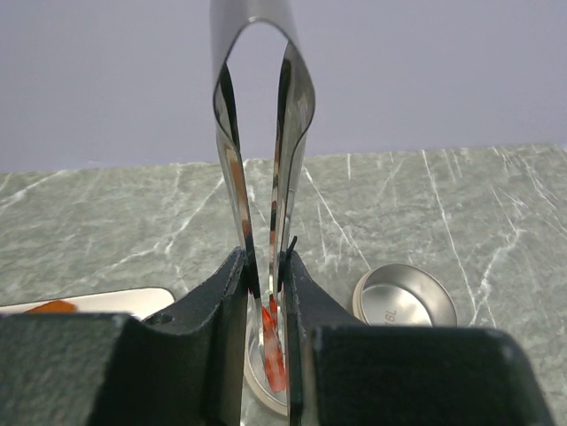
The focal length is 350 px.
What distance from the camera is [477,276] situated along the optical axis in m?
0.479

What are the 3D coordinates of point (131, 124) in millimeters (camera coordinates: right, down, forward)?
(-206, -123, 471)

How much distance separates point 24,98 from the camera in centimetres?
41.3

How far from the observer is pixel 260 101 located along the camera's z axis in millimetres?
489

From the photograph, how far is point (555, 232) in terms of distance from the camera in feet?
1.815

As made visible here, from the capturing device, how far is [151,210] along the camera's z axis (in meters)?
0.470

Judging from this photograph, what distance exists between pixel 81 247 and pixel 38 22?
0.248 metres

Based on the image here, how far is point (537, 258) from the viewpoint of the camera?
51.5 centimetres

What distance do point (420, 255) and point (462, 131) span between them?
288 mm

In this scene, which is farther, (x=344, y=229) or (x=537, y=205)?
(x=537, y=205)

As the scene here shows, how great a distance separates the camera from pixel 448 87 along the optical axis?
545 millimetres

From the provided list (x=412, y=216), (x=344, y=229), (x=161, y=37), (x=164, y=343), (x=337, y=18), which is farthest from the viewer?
(x=412, y=216)

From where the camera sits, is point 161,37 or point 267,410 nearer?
point 267,410

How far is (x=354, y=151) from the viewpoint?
0.604m

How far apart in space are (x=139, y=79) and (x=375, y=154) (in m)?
0.391

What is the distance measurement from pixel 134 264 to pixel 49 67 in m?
0.247

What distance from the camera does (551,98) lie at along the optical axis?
2.013ft

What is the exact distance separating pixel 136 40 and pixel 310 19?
0.205 m

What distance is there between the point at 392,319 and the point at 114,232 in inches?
14.23

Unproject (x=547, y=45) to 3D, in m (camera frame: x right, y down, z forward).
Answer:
(0.404, -0.258, 0.523)

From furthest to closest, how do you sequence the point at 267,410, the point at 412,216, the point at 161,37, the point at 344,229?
the point at 412,216, the point at 344,229, the point at 161,37, the point at 267,410

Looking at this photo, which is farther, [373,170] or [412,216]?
[373,170]

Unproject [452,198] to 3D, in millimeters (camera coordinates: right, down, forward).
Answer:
(280, -28, 569)
